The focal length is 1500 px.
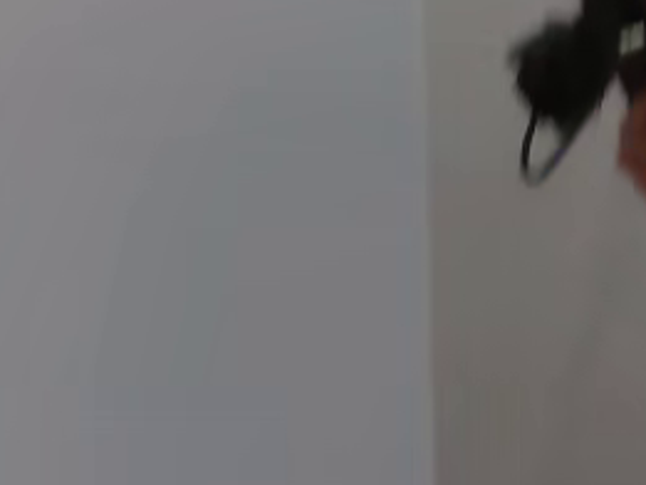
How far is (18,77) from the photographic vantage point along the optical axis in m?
0.787

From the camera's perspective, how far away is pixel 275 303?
0.791 metres

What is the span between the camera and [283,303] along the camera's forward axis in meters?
0.791

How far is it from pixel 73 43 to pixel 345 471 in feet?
0.862

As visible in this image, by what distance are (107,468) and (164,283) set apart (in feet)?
0.330

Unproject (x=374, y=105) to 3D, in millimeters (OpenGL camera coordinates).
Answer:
(28, 72, -802)

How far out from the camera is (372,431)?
793mm

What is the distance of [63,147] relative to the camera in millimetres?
787

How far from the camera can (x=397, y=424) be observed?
794 millimetres

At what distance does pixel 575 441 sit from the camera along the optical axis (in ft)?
5.869

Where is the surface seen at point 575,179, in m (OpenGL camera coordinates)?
(0.311, 0.078, -1.857)

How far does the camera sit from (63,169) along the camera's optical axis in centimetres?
78.6

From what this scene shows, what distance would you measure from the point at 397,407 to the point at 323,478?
5.5 cm

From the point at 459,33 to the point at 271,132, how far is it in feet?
3.848

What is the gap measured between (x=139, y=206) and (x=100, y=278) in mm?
42

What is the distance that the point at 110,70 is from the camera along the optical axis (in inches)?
31.16

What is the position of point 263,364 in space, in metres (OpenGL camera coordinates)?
(-0.031, -0.064, -0.789)
